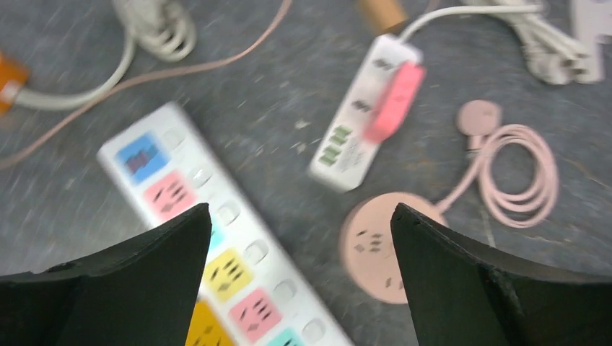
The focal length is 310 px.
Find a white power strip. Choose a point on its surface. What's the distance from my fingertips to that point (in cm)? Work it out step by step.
Where the fingertips would meet: at (301, 209), depth ≈ 15.0 cm
White power strip: at (345, 154), depth ≈ 29.0 cm
Ahead = object depth - fingertip depth = 29.0 - 15.0 = 14.0 cm
Right of the fingertips ≈ 3.9 cm
Down from the fingertips ≈ -3.5 cm
Total distance = √(ahead² + right² + down²) = √(14.0² + 3.9² + (-3.5)²) = 14.9 cm
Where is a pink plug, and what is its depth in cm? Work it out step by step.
Pixel: (394, 104)
Edge pixels: (376, 143), (413, 64)
Size in pixels = √((413 - 376)² + (143 - 64)²) = 87 px
Actual size ≈ 6.9 cm
Depth = focal length × actual size / size in pixels = 310 × 6.9 / 87 = 24.6 cm
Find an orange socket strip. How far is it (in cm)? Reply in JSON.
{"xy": [14, 72], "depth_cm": 28.8}
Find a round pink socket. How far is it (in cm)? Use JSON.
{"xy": [368, 257], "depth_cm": 28.0}
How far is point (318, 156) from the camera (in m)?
0.288
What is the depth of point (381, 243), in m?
0.283
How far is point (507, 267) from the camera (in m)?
0.074
